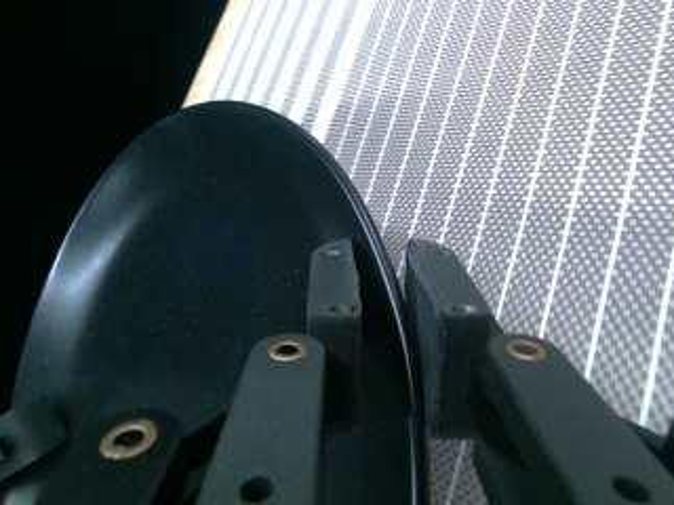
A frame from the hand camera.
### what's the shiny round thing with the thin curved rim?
a plate

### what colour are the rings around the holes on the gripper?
brass or gold

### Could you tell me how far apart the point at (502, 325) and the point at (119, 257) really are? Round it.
Roughly 7 in

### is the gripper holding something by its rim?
yes, it is

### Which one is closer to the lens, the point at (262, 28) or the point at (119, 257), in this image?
The point at (119, 257)

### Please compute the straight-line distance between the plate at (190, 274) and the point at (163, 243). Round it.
Roughly 1 in

